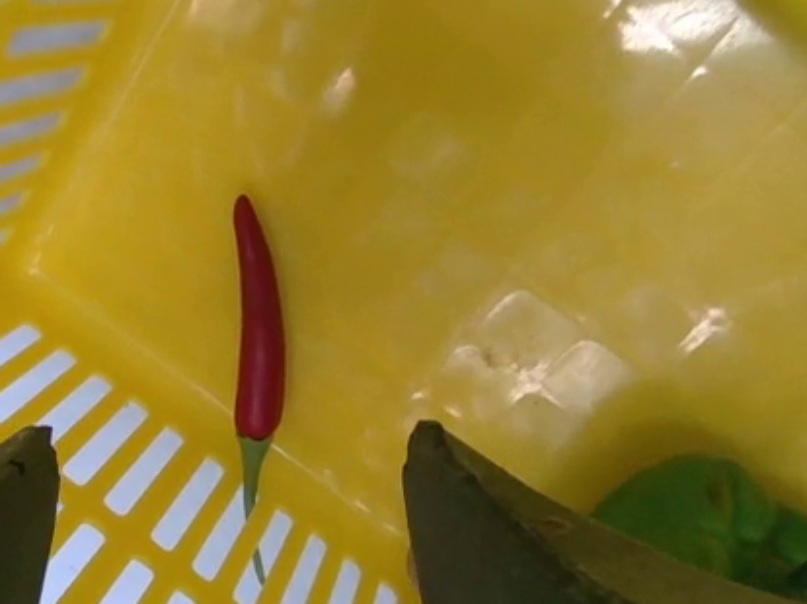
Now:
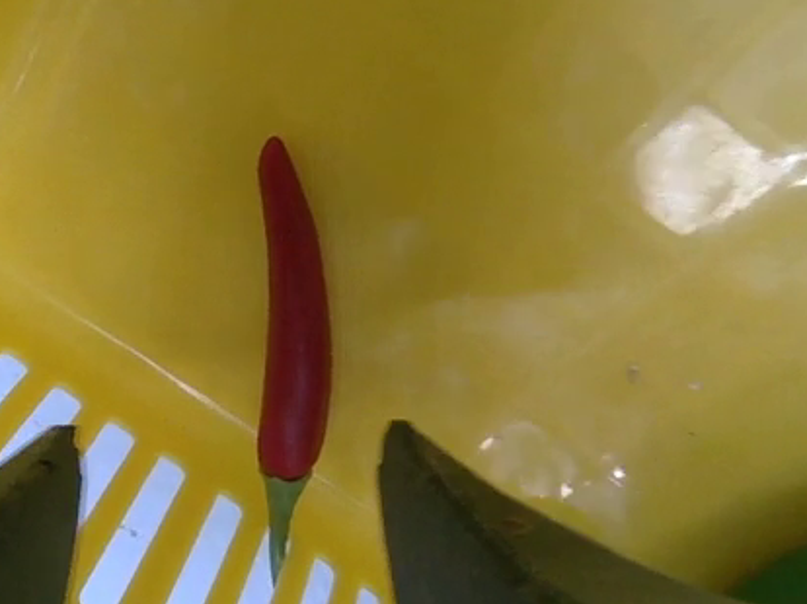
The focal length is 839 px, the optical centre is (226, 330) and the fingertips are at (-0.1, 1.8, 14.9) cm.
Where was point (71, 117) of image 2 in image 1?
[116, 184]
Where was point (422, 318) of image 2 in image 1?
[344, 323]
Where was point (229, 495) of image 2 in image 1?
[214, 459]
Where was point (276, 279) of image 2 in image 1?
[245, 296]
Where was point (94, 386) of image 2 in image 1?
[121, 375]
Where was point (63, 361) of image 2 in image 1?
[101, 356]
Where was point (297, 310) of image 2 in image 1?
[259, 318]
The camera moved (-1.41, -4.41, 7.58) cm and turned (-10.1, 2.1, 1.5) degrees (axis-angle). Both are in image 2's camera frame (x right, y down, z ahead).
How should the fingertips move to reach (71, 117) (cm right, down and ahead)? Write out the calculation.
Match in image 1: (116, 184)
Lens distortion: small
Corrected for the turn = (116, 184) rotated by (10.1, -2.1, -1.5) degrees = (72, 27)
Disparity in y = 27 - 117 = -90 px
Pixels from centre = 27 - 330 = -303 px
Depth = (focal length * move down - pixels from centre * move ahead) / disparity = (839 * (-4.41) - (-303) * 7.58) / (-90) = (-3699.99 - (-2296.74)) / (-90) = -1403.25 / (-90) = 15.6 cm
Right of the camera = (x - centre x) * depth / focal length = (71 - 226) * 15.6 / 839 = -2.9 cm
Down from the camera = (y - centre y) * depth / focal length = (117 - 330) * 15.6 / 839 = -4.0 cm
From the fingertips = (right, down, depth) - fingertips = (-2.9, -4.0, 15.6) - (-0.1, 1.8, 14.9) = (-2.8, -5.8, 0.7) cm
Would the fingertips close on that exact spot? no
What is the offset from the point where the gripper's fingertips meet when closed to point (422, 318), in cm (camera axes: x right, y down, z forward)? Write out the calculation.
Match in image 1: (344, 323)
Lens distortion: small
Corrected for the turn = (344, 323) rotated by (10.1, -2.1, -1.5) degrees = (312, 171)
Disparity in y = 171 - 318 = -147 px
Pixels from centre = 171 - 330 = -159 px
Depth = (focal length * move down - pixels from centre * move ahead) / disparity = (839 * (-4.41) - (-159) * 7.58) / (-147) = (-3699.99 - (-1205.22)) / (-147) = -2494.77 / (-147) = 17.0 cm
Right of the camera = (x - centre x) * depth / focal length = (422 - 226) * 17.0 / 839 = 4.0 cm
Down from the camera = (y - centre y) * depth / focal length = (318 - 330) * 17.0 / 839 = -0.2 cm
From the fingertips = (right, down, depth) - fingertips = (4.0, -0.2, 17.0) - (-0.1, 1.8, 14.9) = (4.1, -2.0, 2.1) cm
Would the fingertips close on that exact spot? no
